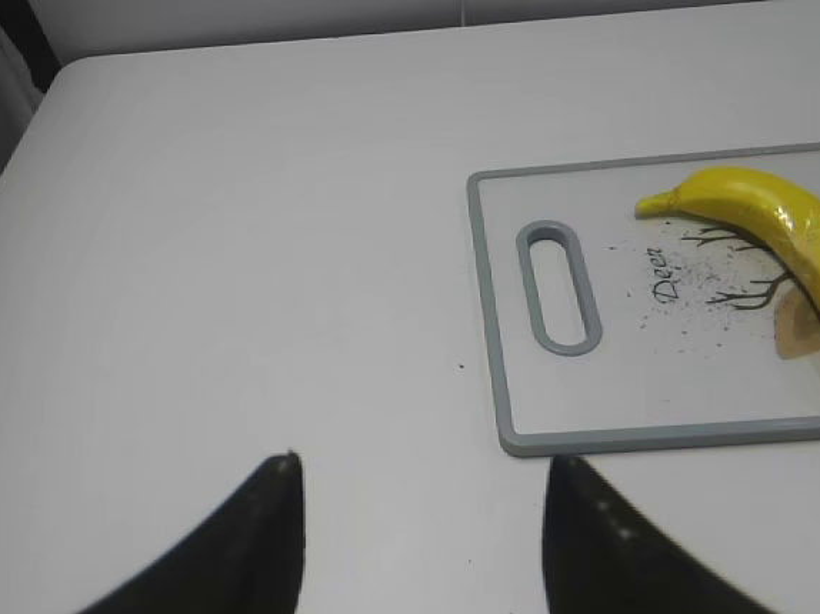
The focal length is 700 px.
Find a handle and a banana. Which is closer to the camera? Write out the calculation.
Handle: at (539, 232), depth ~ 46.9 cm
Banana: at (805, 232), depth ~ 41.4 cm
Comparison: 41.4 < 46.9
Closer: banana
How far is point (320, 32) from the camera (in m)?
0.661
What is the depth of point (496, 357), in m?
0.409
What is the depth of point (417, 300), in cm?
44.5
